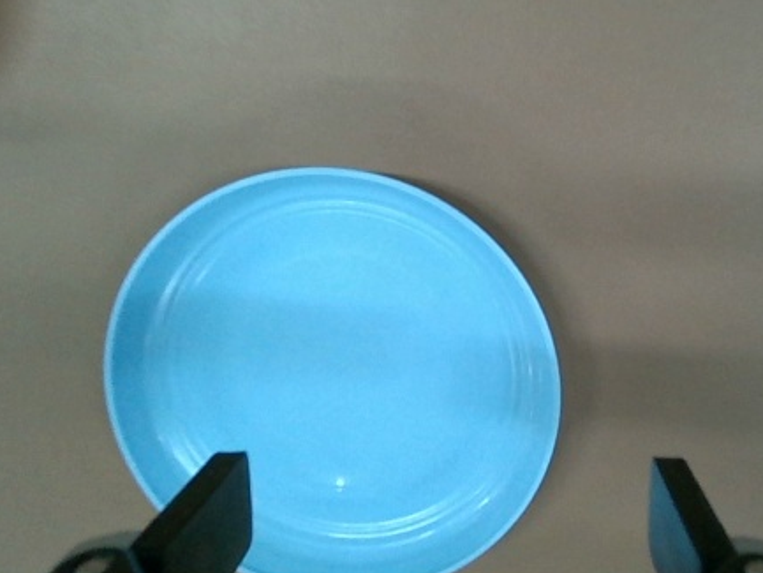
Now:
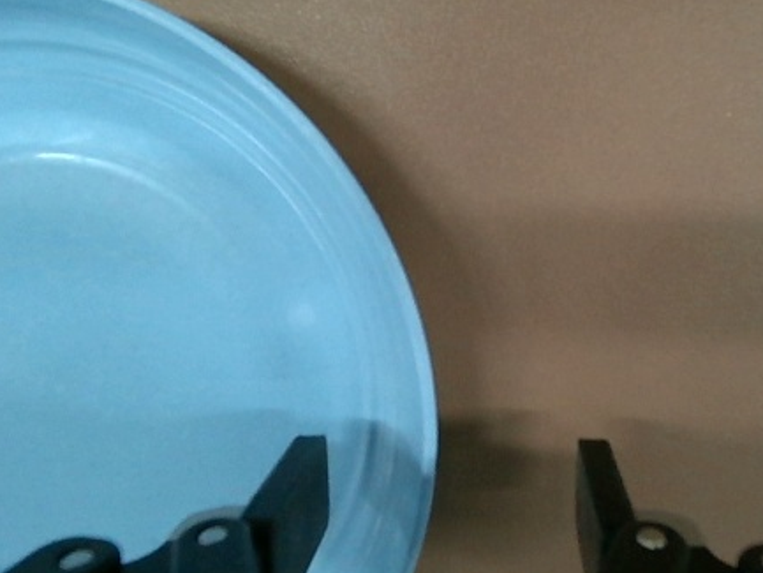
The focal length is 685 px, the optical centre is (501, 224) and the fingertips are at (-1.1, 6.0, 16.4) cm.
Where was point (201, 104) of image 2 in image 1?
[419, 223]
